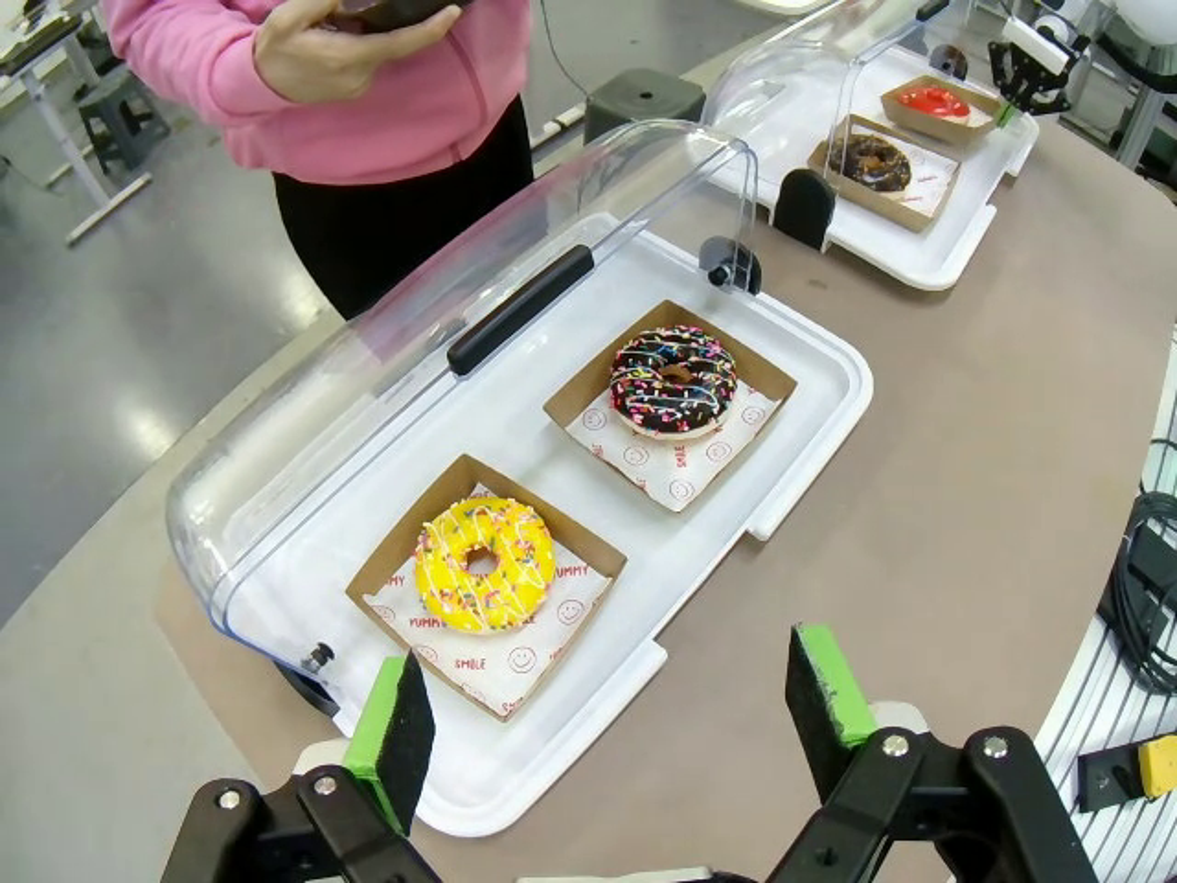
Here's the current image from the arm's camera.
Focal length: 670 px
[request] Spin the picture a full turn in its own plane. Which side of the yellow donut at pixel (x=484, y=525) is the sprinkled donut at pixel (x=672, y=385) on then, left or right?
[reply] Right.
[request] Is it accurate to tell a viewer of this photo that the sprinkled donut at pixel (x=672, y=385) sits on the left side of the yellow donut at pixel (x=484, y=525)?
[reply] No.
